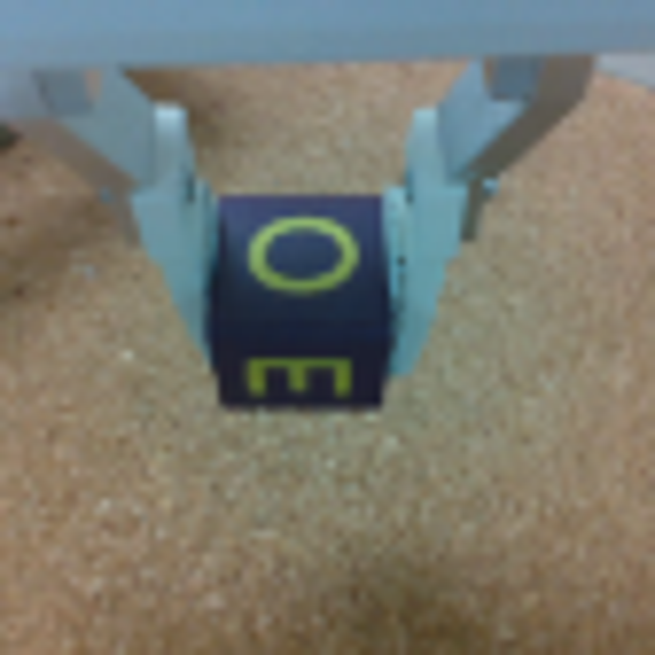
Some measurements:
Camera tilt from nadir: 39°
